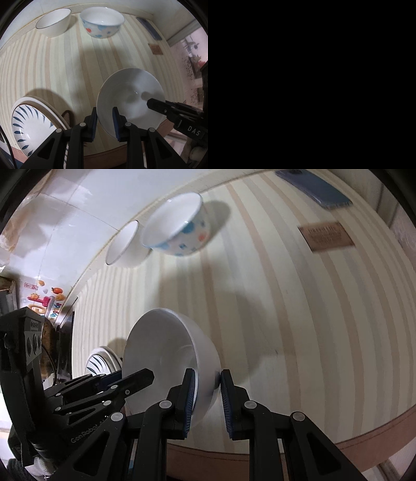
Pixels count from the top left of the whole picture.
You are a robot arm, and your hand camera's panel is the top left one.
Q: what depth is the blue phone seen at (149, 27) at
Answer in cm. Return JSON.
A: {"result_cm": 24.8}
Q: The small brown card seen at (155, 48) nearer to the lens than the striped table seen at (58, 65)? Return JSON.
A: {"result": false}
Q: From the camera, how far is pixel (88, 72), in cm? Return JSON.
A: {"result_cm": 17.4}
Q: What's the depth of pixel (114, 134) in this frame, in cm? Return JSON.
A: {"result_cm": 10.0}
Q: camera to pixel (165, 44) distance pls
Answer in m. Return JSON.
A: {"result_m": 0.257}
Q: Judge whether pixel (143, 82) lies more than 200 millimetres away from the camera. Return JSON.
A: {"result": false}
